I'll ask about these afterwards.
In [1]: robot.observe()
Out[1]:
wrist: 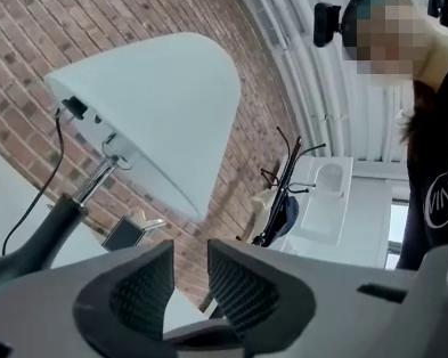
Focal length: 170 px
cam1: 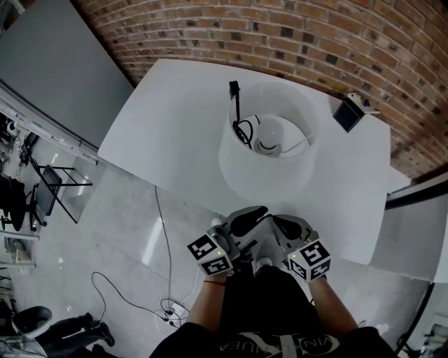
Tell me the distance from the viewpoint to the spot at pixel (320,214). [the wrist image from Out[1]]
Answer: 1.077 metres
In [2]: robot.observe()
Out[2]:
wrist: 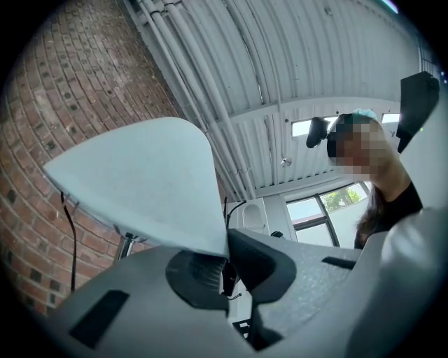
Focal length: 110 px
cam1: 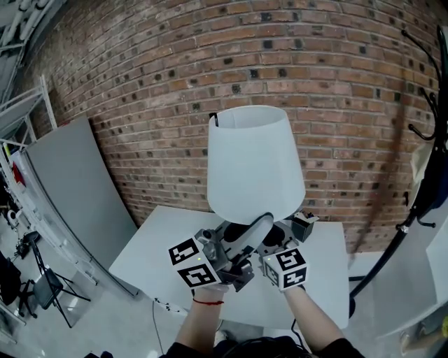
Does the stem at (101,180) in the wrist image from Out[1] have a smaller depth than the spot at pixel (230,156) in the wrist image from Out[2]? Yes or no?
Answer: yes
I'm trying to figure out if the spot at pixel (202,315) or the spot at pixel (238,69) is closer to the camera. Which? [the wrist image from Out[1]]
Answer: the spot at pixel (202,315)
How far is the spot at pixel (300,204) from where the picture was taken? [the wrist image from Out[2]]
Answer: 2.296 metres
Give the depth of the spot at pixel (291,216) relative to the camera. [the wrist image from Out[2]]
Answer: 2.205 metres
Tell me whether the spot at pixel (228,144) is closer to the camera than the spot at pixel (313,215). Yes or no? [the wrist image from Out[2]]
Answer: yes
